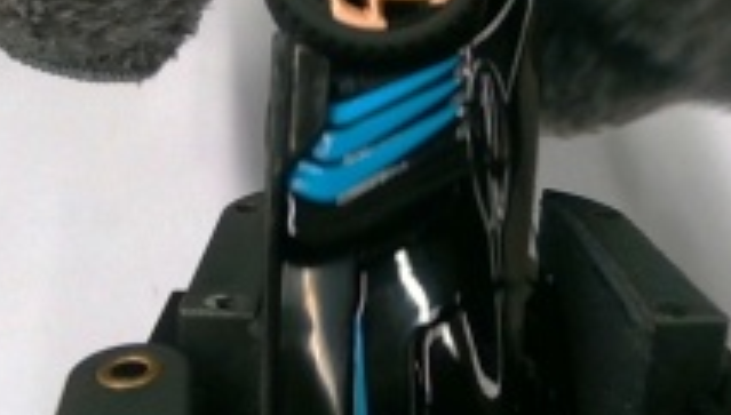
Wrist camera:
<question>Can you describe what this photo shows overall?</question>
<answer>A glossy object with coloured stripes is seen close up between the dark jaws of a gripper. Fuzzy dark grey material shows in both upper corners, and the background is a plain pale surface.</answer>
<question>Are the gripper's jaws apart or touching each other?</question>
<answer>The jaws are apart, with the striped object between them.</answer>
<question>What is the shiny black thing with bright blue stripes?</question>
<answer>It looks like a toy car, with part of a wheel showing at the top.</answer>
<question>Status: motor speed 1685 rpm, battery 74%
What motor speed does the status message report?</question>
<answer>1685 rpm</answer>
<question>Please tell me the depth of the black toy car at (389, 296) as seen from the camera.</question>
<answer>2.9 inches</answer>
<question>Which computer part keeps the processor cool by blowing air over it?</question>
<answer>A fan</answer>
